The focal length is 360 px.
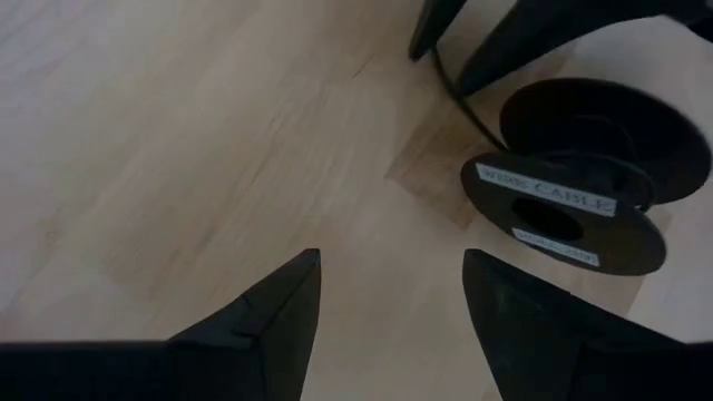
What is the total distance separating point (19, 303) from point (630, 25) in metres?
0.295

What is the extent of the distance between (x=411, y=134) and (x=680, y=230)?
5.59 inches

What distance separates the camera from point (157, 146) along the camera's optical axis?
0.141 meters

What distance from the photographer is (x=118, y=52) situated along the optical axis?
5.61 inches

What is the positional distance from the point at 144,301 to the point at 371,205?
0.094 m

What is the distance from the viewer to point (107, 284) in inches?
5.22

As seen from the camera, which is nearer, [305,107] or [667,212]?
[305,107]

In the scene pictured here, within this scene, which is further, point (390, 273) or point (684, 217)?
point (684, 217)

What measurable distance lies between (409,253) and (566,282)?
2.95 inches

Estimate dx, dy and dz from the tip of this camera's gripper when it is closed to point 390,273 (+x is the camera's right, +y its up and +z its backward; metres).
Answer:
(0.003, -0.010, -0.040)

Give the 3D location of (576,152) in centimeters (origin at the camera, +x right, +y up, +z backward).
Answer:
(6.5, 1.6, -10.7)

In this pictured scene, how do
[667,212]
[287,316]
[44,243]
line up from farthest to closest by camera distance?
[667,212] → [44,243] → [287,316]

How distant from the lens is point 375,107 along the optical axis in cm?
15.7

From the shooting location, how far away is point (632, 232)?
100 mm

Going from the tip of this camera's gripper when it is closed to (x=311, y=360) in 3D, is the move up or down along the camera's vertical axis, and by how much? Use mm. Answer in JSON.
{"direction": "down", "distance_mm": 42}

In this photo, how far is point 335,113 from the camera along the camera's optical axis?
15.4cm

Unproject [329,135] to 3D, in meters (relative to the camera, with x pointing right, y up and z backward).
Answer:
(-0.012, 0.029, -0.152)

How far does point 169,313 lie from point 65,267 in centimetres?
4.1

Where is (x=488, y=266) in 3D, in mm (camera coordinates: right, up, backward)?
(32, -16, -90)

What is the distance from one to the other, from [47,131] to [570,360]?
0.588ft

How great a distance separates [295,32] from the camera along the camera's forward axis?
15.5 cm

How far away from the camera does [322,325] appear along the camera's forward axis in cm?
14.3

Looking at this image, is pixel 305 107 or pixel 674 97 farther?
pixel 674 97

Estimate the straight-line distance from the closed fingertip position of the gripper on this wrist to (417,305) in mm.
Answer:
49

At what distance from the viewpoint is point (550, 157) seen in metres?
0.111

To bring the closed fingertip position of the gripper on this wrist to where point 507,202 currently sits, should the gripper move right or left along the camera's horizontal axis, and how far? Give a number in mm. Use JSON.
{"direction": "right", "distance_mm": 40}

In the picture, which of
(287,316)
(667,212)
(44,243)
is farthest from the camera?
(667,212)
